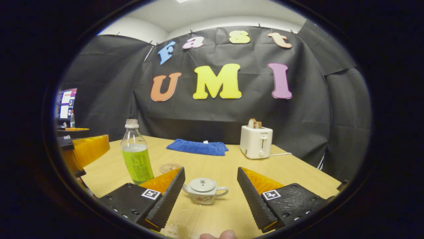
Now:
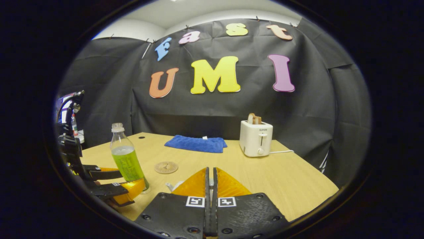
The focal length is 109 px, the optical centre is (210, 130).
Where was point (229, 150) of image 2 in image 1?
[230, 154]
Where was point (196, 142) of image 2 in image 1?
[198, 145]
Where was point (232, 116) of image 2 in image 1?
[233, 121]
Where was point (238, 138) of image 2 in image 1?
[238, 143]
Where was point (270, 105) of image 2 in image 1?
[268, 111]
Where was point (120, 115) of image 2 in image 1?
[119, 117]
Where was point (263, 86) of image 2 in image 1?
[262, 93]
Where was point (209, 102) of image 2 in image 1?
[211, 107]
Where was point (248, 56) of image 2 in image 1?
[249, 64]
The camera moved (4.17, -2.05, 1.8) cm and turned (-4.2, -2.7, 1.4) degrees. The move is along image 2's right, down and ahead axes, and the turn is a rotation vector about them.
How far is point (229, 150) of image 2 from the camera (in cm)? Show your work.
In image 1: (230, 154)
Lens distortion: small
With the camera's turn undone = (230, 154) rotated by (4.2, 2.7, -1.4) degrees = (236, 145)
Parallax in x = 236 - 229 = 7 px, too small to triangulate
Depth ≈ 55.5 cm
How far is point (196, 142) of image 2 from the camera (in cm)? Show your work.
In image 1: (198, 145)
Lens distortion: small
With the camera's turn undone = (198, 145) rotated by (4.2, 2.7, -1.4) degrees = (204, 137)
Parallax in x = 204 - 196 = 8 px, too small to triangulate
Depth ≈ 64.6 cm
